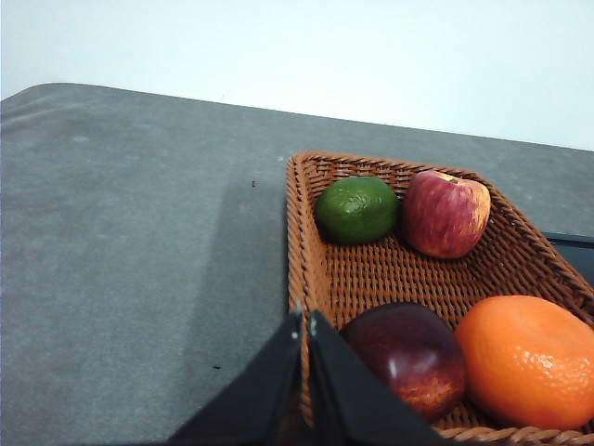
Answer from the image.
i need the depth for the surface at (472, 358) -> 22.4 centimetres.
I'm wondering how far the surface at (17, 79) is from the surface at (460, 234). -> 71.0 centimetres.
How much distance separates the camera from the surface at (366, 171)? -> 40.9 centimetres.
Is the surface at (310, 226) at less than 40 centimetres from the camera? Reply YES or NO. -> YES.
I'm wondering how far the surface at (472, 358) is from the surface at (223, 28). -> 59.3 centimetres.
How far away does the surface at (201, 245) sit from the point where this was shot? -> 35.9 centimetres.
